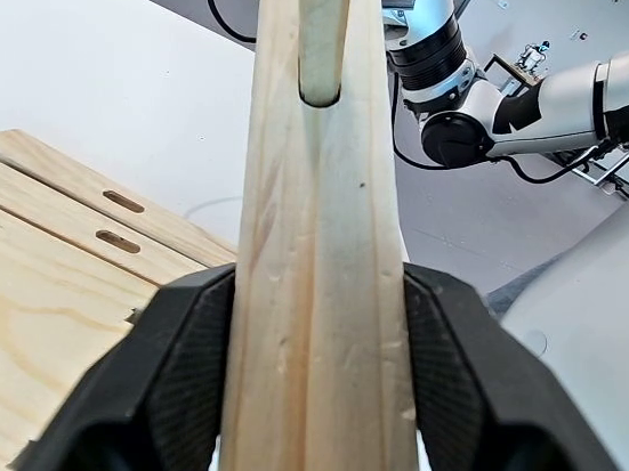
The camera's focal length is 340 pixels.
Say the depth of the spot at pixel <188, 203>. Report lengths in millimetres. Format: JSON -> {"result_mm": 337}
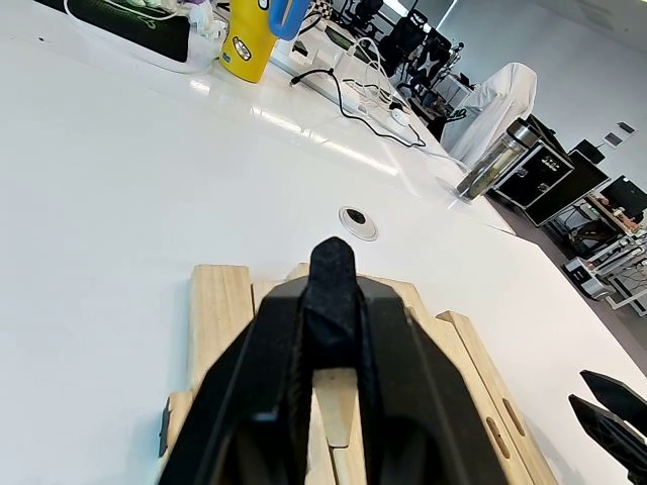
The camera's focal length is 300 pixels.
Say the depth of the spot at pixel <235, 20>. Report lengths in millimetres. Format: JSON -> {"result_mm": 457}
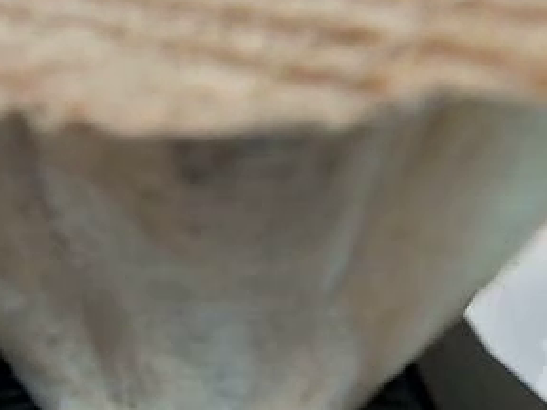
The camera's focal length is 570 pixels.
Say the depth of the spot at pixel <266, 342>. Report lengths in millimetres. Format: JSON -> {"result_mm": 60}
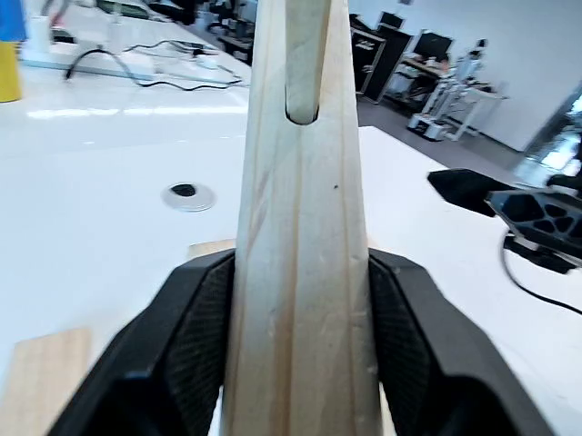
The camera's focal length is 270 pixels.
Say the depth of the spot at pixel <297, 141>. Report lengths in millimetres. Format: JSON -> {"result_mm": 90}
